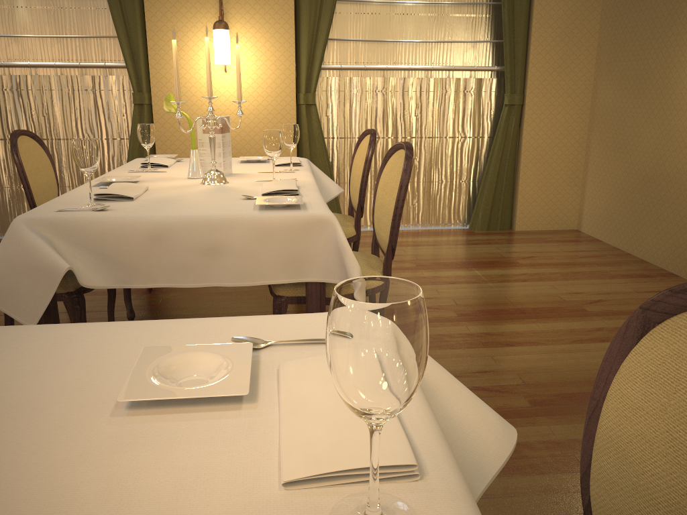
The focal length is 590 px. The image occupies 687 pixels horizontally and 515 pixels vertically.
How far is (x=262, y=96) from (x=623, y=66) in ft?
8.86

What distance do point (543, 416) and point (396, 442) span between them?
1.72 meters

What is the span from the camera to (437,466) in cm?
64

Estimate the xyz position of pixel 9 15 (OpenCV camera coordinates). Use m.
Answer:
(-2.48, -1.80, 4.42)

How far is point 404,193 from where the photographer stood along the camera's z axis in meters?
2.16

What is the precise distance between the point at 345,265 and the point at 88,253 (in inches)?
32.8

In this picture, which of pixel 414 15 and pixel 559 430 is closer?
pixel 559 430

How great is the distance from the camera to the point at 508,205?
5.07 m

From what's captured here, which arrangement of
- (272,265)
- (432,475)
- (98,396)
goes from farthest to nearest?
1. (272,265)
2. (98,396)
3. (432,475)

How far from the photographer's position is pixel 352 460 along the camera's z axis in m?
0.61

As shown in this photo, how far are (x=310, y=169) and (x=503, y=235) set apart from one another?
2.31 m

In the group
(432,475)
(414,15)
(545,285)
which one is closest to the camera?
(432,475)

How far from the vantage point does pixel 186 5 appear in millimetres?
4330

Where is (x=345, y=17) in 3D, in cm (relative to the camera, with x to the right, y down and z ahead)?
(2, -189, 469)

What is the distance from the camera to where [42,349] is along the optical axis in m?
0.92

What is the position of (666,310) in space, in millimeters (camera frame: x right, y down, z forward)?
(396, 65, 730)

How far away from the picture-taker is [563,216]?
16.7 ft

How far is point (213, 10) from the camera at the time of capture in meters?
4.36

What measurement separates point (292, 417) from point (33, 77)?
4704 mm

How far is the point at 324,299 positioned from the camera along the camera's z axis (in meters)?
2.08

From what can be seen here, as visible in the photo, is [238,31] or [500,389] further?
[238,31]

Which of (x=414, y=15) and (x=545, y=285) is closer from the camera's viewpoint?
(x=545, y=285)

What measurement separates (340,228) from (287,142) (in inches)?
44.0
